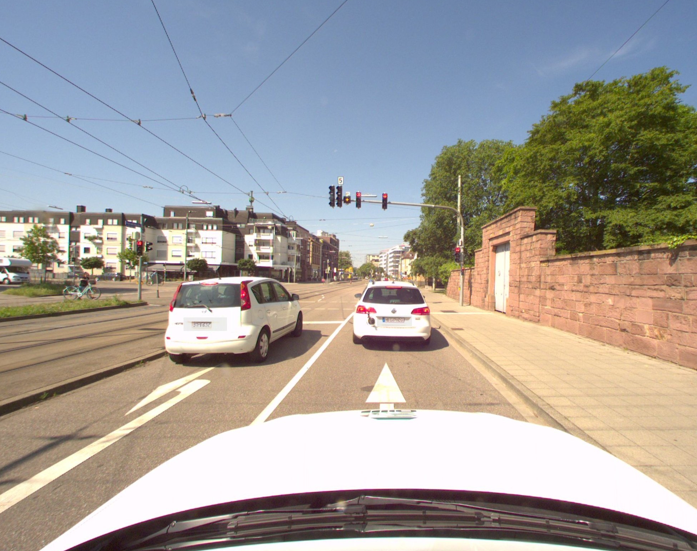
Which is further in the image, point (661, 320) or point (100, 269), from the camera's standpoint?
point (100, 269)

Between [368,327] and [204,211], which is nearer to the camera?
[368,327]

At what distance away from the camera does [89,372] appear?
224 inches

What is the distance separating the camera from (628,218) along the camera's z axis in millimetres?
13578

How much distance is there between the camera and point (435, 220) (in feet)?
88.1

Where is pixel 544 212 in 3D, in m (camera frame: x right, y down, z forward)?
(9.66, -3.06, 16.11)

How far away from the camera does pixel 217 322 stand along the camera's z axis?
20.4 ft

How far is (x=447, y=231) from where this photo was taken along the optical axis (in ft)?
90.8

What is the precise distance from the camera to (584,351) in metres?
6.01

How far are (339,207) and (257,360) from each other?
13.4 metres

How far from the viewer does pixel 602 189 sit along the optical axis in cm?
1628

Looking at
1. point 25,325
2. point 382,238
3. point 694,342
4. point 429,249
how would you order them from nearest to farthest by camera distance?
point 694,342
point 25,325
point 429,249
point 382,238

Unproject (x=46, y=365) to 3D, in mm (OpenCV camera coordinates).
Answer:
(-4943, 1474, 6263)

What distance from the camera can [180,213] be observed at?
76.2 metres

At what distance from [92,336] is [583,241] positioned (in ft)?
64.5

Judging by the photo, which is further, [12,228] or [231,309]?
[12,228]

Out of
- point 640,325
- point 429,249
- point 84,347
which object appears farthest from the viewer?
point 429,249

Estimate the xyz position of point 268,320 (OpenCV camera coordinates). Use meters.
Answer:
(-1.48, 0.85, 6.77)

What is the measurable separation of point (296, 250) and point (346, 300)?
57.7m

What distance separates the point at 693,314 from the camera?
4.74 meters

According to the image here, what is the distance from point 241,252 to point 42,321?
224ft

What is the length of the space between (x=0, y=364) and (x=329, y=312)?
9.60 m

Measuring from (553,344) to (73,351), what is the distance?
31.7ft
